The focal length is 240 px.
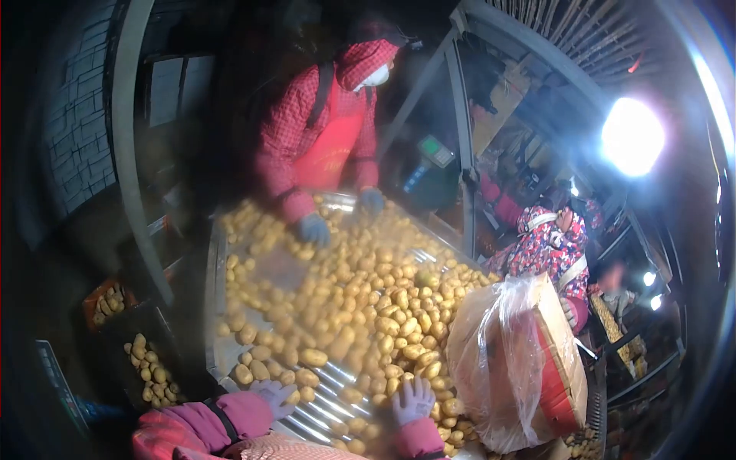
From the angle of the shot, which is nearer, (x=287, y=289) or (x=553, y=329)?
(x=553, y=329)

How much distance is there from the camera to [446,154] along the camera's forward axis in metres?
1.383

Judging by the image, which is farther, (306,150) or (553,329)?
(306,150)

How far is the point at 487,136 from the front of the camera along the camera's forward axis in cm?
196.0

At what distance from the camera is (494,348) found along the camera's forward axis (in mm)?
433

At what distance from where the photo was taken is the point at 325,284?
679 millimetres

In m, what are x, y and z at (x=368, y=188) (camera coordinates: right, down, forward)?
(-0.035, -0.173, 1.016)

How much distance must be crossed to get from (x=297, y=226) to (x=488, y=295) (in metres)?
0.616

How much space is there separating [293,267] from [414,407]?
0.518m

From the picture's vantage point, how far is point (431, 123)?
1.513 m

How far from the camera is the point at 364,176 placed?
1015 mm

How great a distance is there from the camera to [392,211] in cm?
106.5

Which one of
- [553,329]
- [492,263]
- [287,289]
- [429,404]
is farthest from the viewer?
[492,263]

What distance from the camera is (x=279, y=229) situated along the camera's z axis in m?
0.738

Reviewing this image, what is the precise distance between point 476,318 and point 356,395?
1.166 feet

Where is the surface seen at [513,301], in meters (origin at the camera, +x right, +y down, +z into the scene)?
(0.314, 0.167, 0.460)

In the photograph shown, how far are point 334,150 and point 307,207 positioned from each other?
10.08 inches

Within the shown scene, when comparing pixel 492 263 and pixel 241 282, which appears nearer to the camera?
pixel 241 282

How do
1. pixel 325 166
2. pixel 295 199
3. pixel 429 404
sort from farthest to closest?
pixel 325 166
pixel 295 199
pixel 429 404

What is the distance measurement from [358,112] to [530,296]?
809 millimetres

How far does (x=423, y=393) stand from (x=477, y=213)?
96.55 inches

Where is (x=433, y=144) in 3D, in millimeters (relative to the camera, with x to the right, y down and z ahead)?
(358, -534, 1395)

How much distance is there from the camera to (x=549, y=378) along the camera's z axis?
321 millimetres
